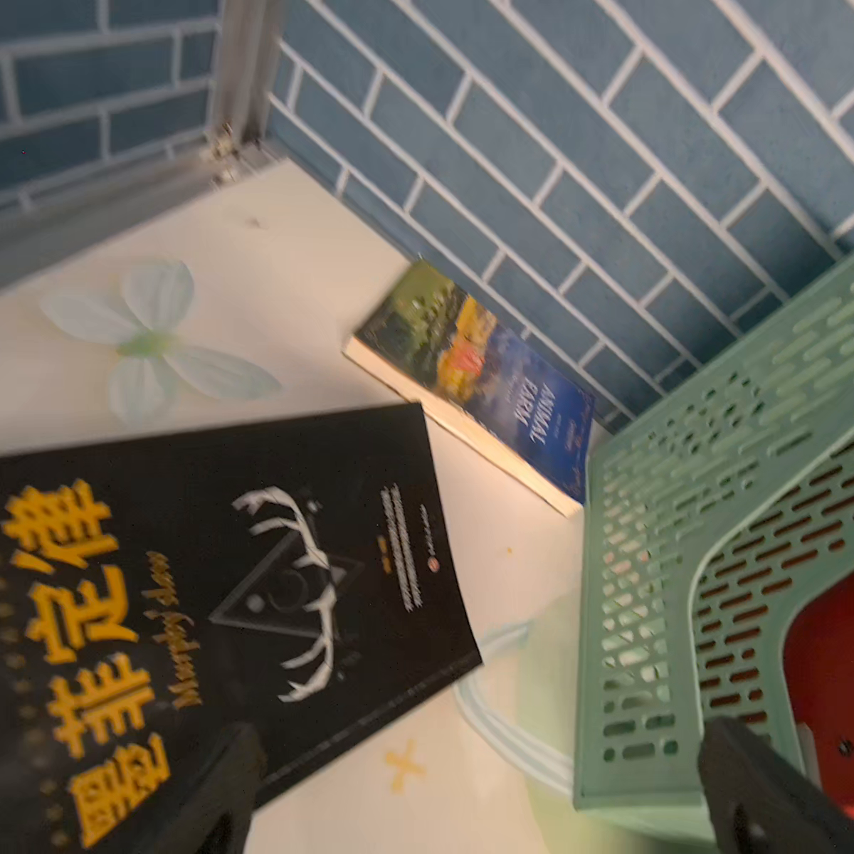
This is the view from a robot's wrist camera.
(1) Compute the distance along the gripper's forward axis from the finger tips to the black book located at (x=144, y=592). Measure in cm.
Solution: 7.9 centimeters
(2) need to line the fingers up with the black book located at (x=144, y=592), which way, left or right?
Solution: left
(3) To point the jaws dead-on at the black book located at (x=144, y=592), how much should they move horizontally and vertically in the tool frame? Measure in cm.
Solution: left: 12.8 centimeters, down: 3.8 centimeters
